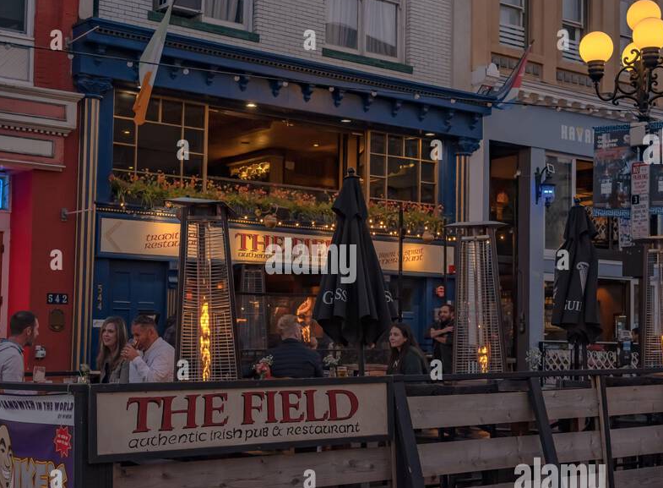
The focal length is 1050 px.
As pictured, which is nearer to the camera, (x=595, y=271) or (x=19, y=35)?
(x=595, y=271)

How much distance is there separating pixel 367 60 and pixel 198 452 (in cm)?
1425

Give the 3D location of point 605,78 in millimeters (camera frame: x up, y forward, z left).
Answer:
(3668, 23607, -6097)

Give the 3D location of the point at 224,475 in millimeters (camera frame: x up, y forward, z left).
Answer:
(-1449, 6474, 672)

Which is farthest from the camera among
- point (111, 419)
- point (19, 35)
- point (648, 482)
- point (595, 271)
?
point (19, 35)

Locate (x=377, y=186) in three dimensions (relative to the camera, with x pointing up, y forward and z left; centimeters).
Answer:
(109, 2003, -88)

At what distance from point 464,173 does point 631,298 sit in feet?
18.3

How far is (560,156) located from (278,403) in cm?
1678

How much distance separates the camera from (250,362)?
15.3 metres

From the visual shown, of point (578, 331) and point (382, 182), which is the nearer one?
point (578, 331)

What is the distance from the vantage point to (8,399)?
6.76 metres

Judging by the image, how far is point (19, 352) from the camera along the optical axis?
910 centimetres

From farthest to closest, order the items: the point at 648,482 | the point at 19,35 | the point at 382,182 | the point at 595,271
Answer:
the point at 382,182, the point at 19,35, the point at 595,271, the point at 648,482

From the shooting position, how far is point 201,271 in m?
11.5

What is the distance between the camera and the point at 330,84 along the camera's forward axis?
1873 cm

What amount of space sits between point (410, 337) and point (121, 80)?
313 inches

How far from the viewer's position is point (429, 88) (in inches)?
786

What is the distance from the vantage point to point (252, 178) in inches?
741

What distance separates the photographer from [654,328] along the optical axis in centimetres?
1411

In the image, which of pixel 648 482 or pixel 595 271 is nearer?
pixel 648 482

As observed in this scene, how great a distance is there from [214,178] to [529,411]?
1086 cm

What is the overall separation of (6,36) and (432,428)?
1075 centimetres

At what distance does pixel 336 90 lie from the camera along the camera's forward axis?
62.1 ft
